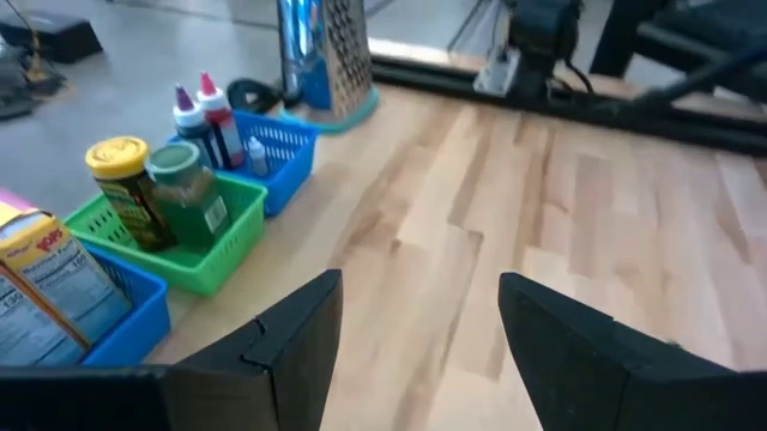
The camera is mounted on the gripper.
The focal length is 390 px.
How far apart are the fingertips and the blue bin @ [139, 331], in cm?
around 27.6 cm

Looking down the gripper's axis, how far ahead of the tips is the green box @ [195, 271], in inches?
around 7.1 in

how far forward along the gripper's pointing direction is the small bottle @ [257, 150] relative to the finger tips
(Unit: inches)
around 14.2 in

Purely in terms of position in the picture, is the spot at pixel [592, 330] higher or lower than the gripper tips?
lower

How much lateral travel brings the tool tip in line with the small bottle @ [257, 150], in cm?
16.5 cm left

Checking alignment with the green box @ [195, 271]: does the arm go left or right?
left

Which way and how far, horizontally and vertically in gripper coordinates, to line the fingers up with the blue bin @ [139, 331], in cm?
19.8 cm left and 12.3 cm down

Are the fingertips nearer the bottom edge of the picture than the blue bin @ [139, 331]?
no

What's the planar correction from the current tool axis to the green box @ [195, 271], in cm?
16.4 cm left and 8.9 cm down

